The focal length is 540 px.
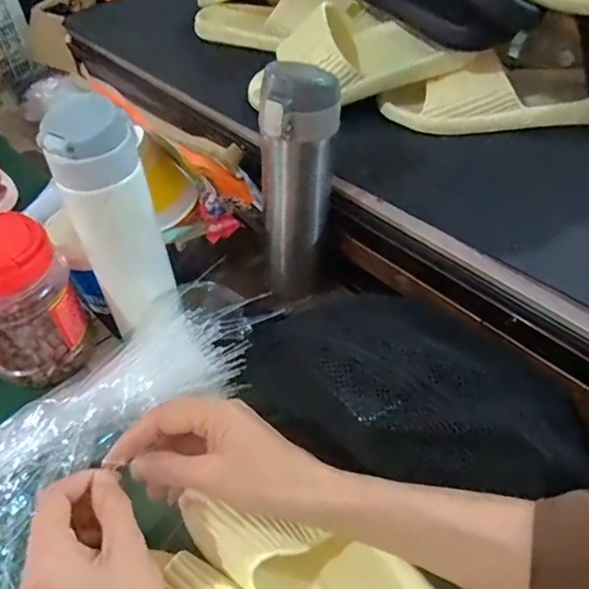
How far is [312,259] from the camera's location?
21.10 inches

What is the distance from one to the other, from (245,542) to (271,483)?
4.9 centimetres

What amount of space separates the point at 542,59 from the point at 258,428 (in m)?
0.531

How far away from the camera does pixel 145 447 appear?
355 mm

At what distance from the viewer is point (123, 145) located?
0.395 metres

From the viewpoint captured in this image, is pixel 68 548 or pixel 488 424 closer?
pixel 68 548

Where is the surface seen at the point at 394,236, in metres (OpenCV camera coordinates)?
(0.091, -0.052, 0.491)

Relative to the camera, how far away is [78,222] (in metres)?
0.420

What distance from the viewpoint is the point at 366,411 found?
0.399 m

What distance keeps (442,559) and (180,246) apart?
1.228ft

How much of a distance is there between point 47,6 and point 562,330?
106.67 inches

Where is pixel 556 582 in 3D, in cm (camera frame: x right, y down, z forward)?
(15.2, 16.7, 31.5)

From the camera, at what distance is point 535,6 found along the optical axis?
458 mm

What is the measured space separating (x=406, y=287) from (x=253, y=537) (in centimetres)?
26.5

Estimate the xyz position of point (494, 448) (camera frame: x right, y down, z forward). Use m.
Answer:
(0.139, 0.107, 0.377)

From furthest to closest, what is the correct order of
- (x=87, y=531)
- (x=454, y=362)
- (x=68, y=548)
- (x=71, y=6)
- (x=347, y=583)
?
(x=71, y=6) > (x=454, y=362) > (x=347, y=583) > (x=87, y=531) > (x=68, y=548)

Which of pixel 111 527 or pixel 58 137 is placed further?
pixel 58 137

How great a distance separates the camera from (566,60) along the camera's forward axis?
1.987 ft

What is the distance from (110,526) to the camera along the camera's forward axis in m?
0.307

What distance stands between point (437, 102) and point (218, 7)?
38.1cm

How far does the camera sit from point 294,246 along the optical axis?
1.713 ft

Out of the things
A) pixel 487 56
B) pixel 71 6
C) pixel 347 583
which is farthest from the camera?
pixel 71 6

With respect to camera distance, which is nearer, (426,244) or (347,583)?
(347,583)
